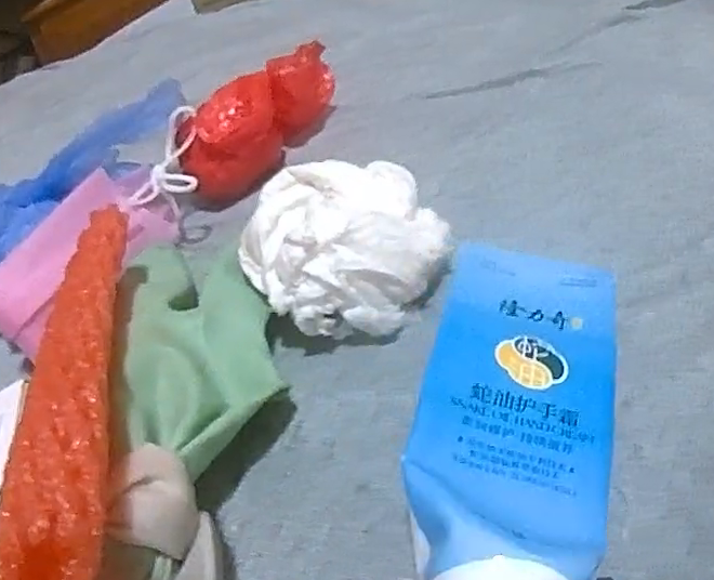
> Range to pixel (475, 554)?
1) 25.7 cm 2) 16.3 cm 3) 10.3 cm 4) 40.7 cm
3) 10.3 cm
> Range to pixel (10, 348)?
1) 49.3 cm 2) 14.5 cm 3) 26.7 cm 4) 7.8 cm
3) 26.7 cm
> Range to pixel (526, 483)?
1) 2.6 cm 2) 1.2 cm 3) 5.5 cm 4) 11.7 cm
4) 11.7 cm
> Range to pixel (483, 523)?
1) 16.6 cm 2) 10.8 cm
2) 10.8 cm
> Range to pixel (367, 278)?
1) 18.3 cm 2) 33.4 cm
1) 18.3 cm
> Range to pixel (383, 401)?
1) 32.9 cm 2) 4.7 cm 3) 17.2 cm 4) 9.0 cm
3) 17.2 cm
> how far is it pixel (10, 348) to pixel (483, 523)
1) 11.2 cm 2) 23.9 cm 3) 5.2 cm
2) 23.9 cm
